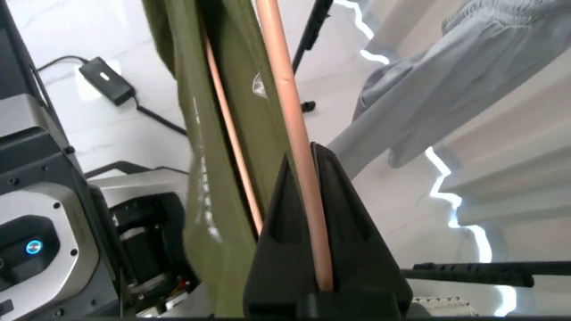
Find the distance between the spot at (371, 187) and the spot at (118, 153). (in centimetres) About 106.5 centimetres.
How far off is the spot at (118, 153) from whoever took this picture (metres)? About 1.100 metres.
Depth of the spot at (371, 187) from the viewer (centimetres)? About 130.4 centimetres.
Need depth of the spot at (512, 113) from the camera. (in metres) About 1.064 metres.
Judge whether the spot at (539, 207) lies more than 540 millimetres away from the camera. Yes.
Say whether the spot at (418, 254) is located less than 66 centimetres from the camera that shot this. No.
